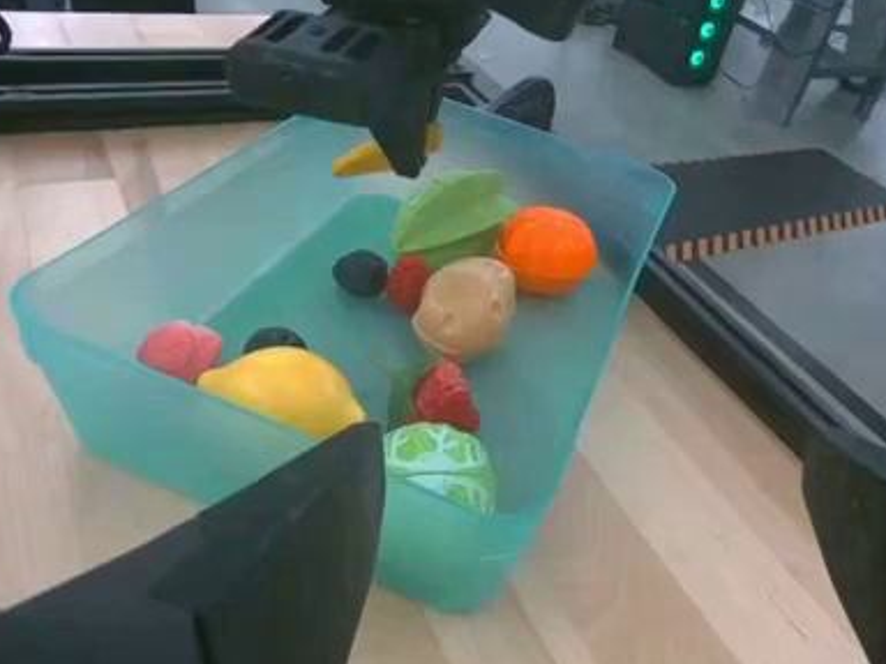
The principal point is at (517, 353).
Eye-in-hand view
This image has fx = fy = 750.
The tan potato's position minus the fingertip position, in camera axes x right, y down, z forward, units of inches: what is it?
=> -1.3, -1.5, 9.1
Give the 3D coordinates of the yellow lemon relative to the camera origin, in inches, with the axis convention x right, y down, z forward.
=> -3.4, 0.6, 10.8
